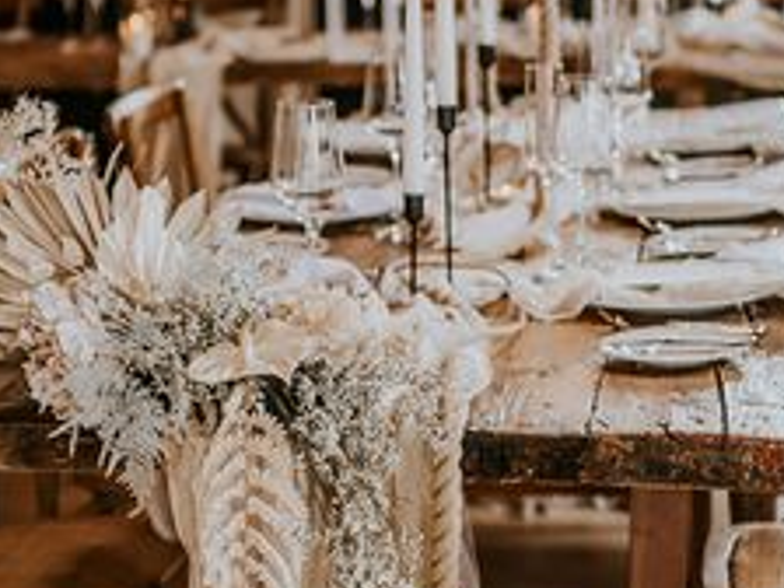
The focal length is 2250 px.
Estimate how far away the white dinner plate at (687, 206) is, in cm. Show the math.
Edges: (600, 207), (783, 200)
True span ≈ 30.1 cm
Span in pixels = √((783 - 600)² + (207 - 200)²) = 183 px
Depth = focal length × true span / span in pixels = 2250 × 30.1 / 183 = 370.1 cm
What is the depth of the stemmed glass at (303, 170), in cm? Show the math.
Edges: (314, 98), (314, 244)
True span ≈ 19.5 cm
Span in pixels = 244 - 98 = 146 px
Depth = focal length × true span / span in pixels = 2250 × 19.5 / 146 = 300.5 cm
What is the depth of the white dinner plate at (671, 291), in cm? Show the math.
Edges: (589, 304), (754, 303)
True span ≈ 21.2 cm
Span in pixels = √((754 - 589)² + (304 - 303)²) = 165 px
Depth = focal length × true span / span in pixels = 2250 × 21.2 / 165 = 289.1 cm
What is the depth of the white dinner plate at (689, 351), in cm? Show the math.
Edges: (601, 354), (757, 339)
True span ≈ 18.7 cm
Span in pixels = √((757 - 601)² + (354 - 339)²) = 157 px
Depth = focal length × true span / span in pixels = 2250 × 18.7 / 157 = 268.0 cm
